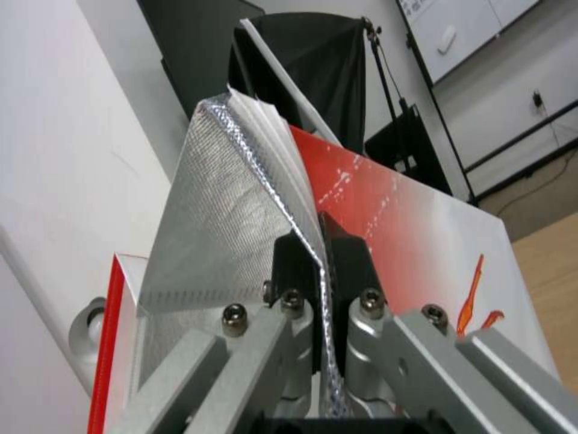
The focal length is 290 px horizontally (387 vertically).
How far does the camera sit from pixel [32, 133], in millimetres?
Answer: About 1000 millimetres
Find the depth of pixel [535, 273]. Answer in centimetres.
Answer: About 50.7 centimetres
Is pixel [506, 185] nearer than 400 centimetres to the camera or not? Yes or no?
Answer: Yes
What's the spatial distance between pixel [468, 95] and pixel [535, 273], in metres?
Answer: About 2.147 metres
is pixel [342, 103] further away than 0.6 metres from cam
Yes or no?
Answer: Yes
